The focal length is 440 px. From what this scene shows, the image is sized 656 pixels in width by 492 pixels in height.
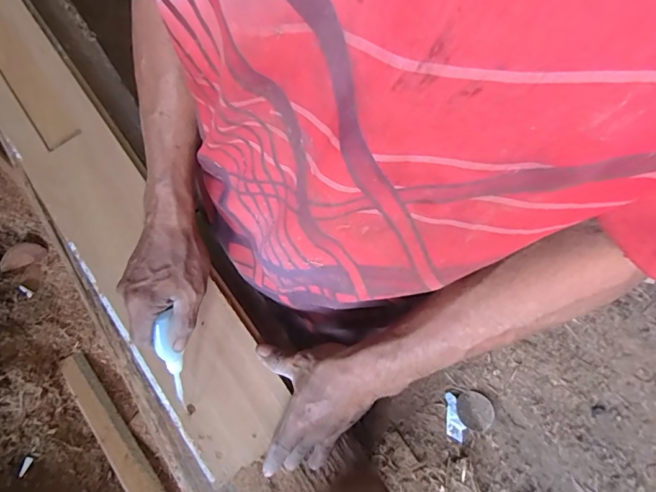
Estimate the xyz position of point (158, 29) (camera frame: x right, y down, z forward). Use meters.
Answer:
(-0.143, -0.183, 0.352)

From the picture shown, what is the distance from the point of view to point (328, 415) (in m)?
0.424

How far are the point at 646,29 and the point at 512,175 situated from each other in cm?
8.7

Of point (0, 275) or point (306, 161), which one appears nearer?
point (306, 161)

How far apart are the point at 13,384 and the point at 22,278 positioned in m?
0.244

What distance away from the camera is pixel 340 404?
16.44 inches

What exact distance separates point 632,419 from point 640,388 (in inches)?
3.24

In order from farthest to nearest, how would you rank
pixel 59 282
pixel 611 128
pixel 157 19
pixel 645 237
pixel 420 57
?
pixel 59 282
pixel 157 19
pixel 645 237
pixel 611 128
pixel 420 57

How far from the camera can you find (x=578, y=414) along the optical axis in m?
1.243

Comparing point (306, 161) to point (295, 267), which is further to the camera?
point (295, 267)

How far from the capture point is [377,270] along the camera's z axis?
370 millimetres

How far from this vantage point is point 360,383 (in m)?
0.404

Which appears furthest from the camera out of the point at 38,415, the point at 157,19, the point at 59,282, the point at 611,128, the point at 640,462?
the point at 640,462

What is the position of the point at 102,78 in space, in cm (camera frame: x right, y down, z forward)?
(-33.9, -25.1, 61.7)

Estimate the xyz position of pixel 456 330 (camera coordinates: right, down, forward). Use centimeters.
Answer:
(9.9, 6.7, 36.5)

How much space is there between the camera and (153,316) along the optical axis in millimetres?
395

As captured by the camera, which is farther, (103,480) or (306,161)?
(103,480)

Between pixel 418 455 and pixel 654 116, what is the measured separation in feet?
3.675

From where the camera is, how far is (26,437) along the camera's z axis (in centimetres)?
83.7

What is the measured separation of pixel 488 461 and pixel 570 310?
99.4cm

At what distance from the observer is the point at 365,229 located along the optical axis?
31.7 cm

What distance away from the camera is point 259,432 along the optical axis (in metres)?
0.473

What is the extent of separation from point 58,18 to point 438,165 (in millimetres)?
736
